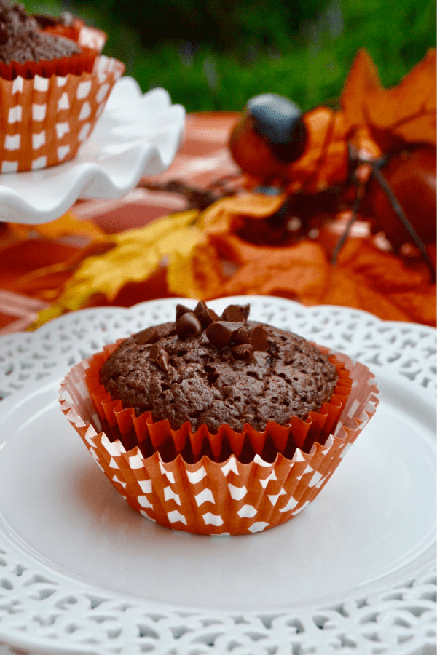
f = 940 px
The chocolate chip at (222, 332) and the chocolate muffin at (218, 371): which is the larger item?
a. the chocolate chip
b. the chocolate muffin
b.
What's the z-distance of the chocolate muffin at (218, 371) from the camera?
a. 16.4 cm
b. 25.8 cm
b.
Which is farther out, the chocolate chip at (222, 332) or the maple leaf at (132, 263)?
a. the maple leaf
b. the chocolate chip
a.
